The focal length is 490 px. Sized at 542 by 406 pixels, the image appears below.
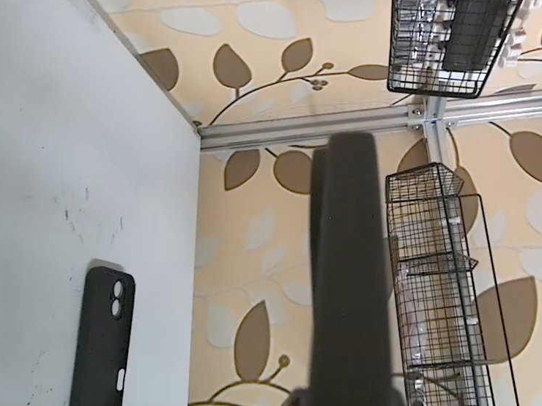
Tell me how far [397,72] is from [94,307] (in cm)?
35.8

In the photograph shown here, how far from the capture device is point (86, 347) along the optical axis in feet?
1.656

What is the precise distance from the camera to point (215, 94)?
791 millimetres

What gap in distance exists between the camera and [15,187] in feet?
1.409

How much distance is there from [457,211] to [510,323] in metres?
0.175

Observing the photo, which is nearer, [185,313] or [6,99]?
[6,99]

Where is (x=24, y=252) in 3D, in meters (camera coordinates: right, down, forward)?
(-0.193, 0.033, 0.439)

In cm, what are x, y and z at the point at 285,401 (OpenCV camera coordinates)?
(3.0, 27.4, 77.9)

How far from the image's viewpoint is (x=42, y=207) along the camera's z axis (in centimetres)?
46.3

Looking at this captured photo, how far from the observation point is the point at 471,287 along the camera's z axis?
2.346ft

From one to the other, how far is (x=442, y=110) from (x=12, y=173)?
0.616 metres

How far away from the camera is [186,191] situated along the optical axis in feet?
2.567

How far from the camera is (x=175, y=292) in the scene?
718 mm

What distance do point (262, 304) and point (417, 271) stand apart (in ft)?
0.839

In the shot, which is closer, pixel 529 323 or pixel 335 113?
pixel 529 323

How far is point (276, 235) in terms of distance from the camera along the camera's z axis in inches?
33.67

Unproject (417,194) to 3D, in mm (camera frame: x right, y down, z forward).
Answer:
(241, -13, 772)

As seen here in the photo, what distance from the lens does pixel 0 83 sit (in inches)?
16.42

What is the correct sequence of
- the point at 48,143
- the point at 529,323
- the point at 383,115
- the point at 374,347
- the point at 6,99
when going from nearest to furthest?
the point at 374,347 → the point at 6,99 → the point at 48,143 → the point at 529,323 → the point at 383,115

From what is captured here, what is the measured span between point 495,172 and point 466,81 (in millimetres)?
423

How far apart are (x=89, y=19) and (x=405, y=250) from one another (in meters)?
0.519

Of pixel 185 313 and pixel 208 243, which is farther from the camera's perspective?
pixel 208 243

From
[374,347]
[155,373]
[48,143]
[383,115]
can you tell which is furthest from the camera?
[383,115]
